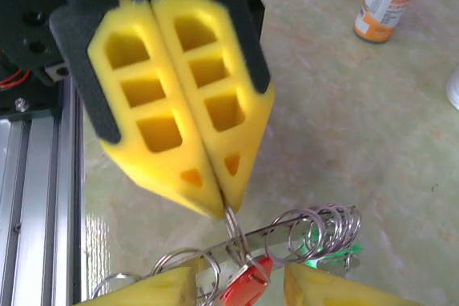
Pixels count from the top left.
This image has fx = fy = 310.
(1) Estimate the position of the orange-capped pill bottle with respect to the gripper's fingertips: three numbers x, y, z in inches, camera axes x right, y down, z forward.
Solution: 7.3, -8.9, 11.1
